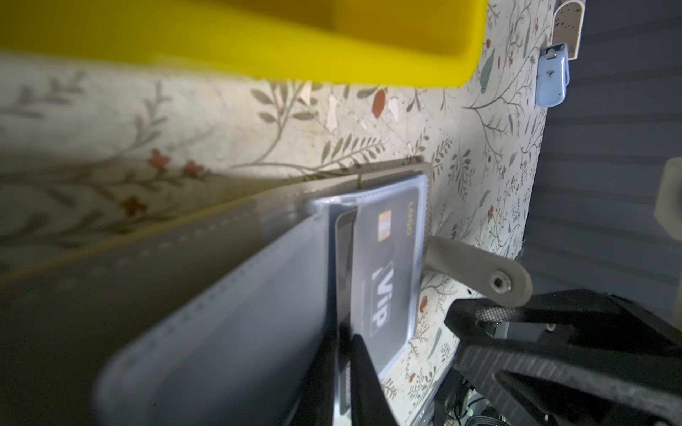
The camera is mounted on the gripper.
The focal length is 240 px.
The spot at (598, 390) is how far from the spot at (477, 356)? Use inches. Reply in plain English. Answer: I'd say 1.5 in.
Tell me whether the spot at (302, 90) is closer to the camera than the spot at (427, 217). Reply YES or NO. Answer: YES
So how far away from us is the spot at (526, 16) in this picture? Use inches. Reply in plain English. Answer: It's 8.4 in away.
Work out how far the spot at (273, 182) is from the camera's viewpoint. Use inches. Reply in plain English. Answer: 2.8 in from the camera.
Range to the spot at (487, 38)? Use inches. Reply in plain English. Answer: Roughly 6.3 in.
Could you check if the spot at (598, 390) is closer to the camera than 8 in? Reply YES or NO. Answer: YES
Need depth of the spot at (477, 356) from the camera. Use inches. Reply in plain English. Answer: Roughly 4.1 in from the viewpoint.
